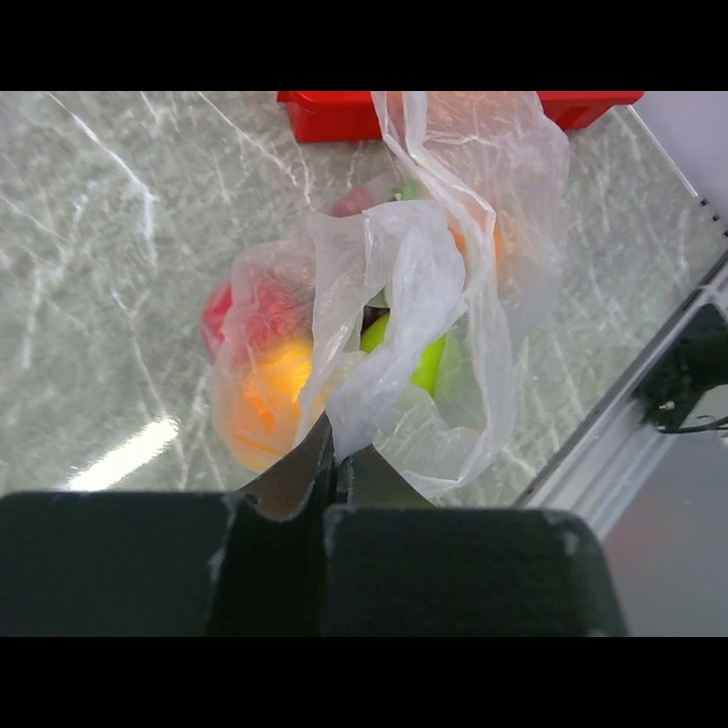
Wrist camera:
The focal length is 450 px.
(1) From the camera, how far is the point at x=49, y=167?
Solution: About 37.3 cm
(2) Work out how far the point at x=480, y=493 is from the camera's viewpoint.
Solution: About 43.6 cm
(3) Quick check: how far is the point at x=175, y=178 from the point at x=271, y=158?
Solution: About 9.4 cm
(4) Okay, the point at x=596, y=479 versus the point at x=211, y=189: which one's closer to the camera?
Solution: The point at x=211, y=189
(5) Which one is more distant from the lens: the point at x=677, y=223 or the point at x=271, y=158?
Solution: The point at x=677, y=223
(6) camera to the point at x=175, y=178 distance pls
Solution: About 40.5 cm
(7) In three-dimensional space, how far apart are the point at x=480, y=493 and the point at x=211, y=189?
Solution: About 38.8 cm
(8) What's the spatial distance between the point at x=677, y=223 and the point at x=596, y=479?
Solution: About 39.4 cm
